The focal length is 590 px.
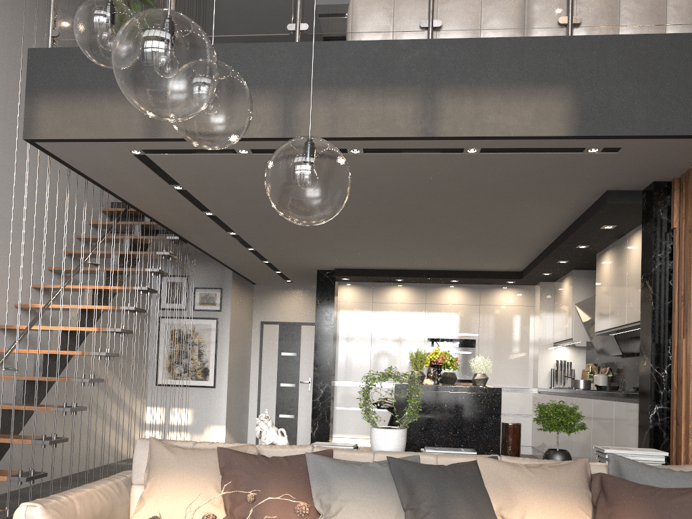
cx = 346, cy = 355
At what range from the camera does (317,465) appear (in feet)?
9.39

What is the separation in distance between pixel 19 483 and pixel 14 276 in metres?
2.40

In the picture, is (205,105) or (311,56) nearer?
(205,105)

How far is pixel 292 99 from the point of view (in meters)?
3.64

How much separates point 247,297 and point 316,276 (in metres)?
1.32

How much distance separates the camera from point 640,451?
10.4 ft

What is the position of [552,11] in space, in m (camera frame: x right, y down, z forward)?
(1.25, -2.08, 3.58)

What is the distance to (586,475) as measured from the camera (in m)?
2.85

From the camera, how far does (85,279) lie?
266 inches

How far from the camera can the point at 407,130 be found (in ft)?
11.7

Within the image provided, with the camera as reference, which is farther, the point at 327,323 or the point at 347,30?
the point at 327,323

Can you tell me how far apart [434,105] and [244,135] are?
46.1 inches

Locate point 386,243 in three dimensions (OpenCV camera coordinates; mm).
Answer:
(432, -1206, 6360)

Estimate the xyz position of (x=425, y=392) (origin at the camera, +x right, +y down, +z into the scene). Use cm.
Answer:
(68, 31, 505)

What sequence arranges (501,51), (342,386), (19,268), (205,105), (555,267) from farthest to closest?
(342,386)
(555,267)
(19,268)
(501,51)
(205,105)

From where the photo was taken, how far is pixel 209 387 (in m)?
8.33

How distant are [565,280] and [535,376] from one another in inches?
54.2

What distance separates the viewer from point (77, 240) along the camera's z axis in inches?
259

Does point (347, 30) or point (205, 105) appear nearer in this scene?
point (205, 105)

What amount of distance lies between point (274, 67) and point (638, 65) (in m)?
2.15

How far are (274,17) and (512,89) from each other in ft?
5.14

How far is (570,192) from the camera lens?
446 centimetres

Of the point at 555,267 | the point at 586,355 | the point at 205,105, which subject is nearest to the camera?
the point at 205,105
